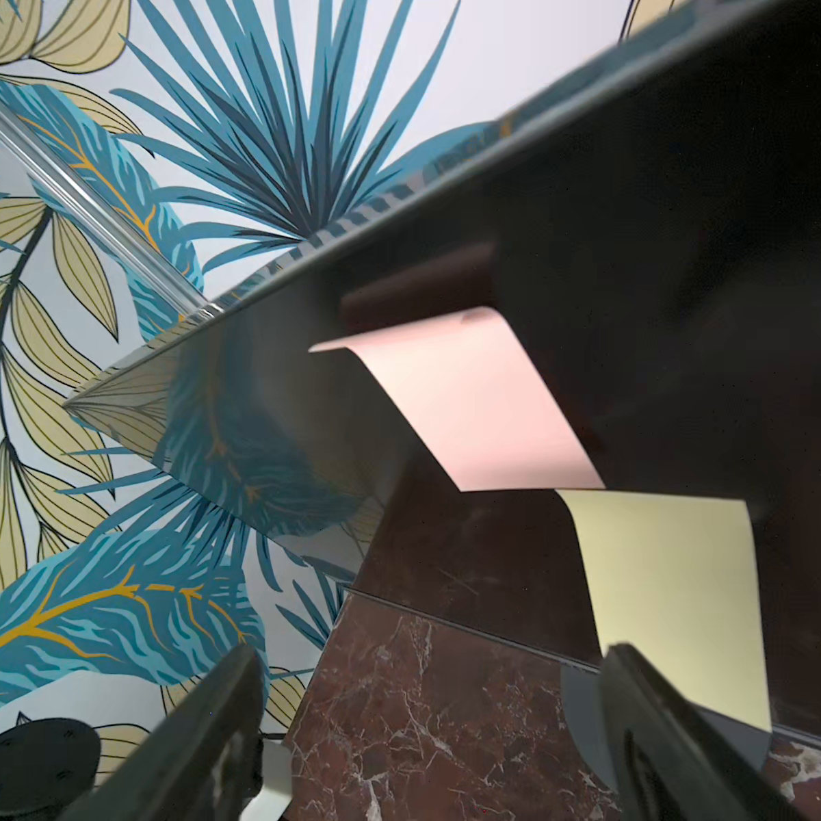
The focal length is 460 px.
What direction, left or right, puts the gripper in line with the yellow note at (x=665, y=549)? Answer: Right
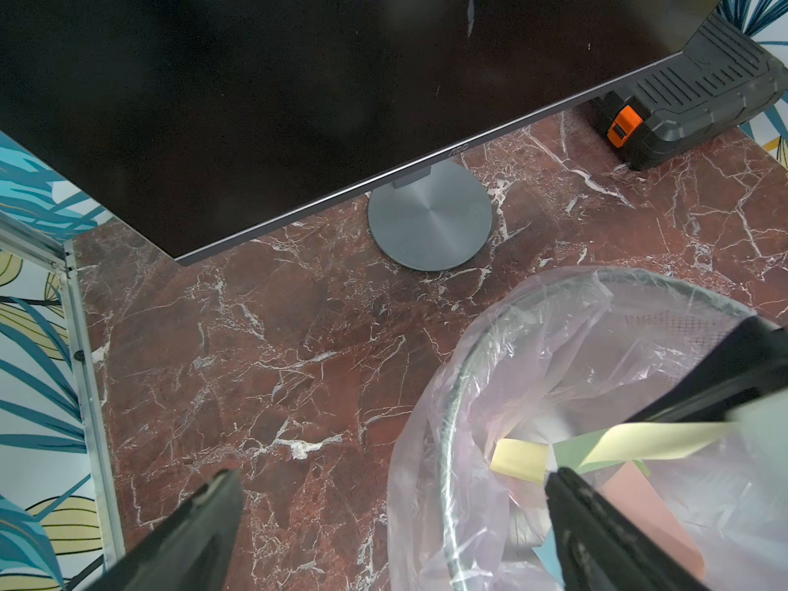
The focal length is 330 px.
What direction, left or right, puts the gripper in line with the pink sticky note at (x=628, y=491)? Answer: Right
